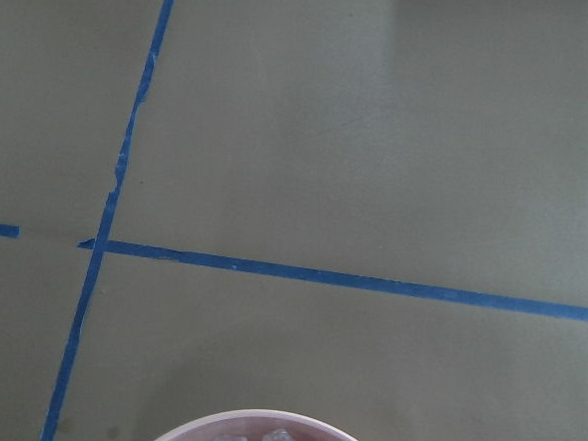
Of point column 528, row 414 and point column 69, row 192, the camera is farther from point column 69, row 192.
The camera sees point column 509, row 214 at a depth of 363 millimeters.
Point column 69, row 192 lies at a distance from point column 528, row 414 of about 397 millimeters.
